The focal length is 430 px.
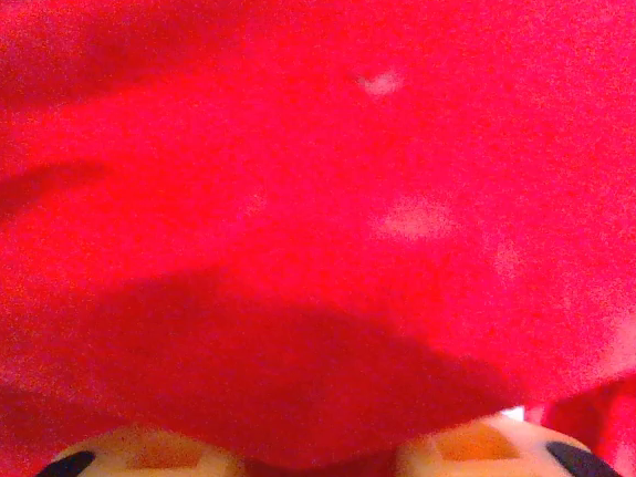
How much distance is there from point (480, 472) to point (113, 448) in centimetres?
5.4

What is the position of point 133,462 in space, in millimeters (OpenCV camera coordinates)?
(-28, 34, 64)

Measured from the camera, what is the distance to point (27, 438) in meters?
0.09

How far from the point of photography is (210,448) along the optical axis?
0.216ft

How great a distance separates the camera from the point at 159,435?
7.1cm

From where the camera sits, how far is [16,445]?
0.291 ft

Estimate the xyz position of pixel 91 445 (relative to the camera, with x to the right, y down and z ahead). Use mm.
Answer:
(-35, 32, 65)

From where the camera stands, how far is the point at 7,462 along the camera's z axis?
0.09 metres

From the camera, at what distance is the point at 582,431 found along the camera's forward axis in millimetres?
105

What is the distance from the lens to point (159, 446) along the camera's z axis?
0.07 meters

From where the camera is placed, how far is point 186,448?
0.07 m

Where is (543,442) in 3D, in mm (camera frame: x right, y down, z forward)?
(34, 31, 64)

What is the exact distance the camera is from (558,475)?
0.187 feet
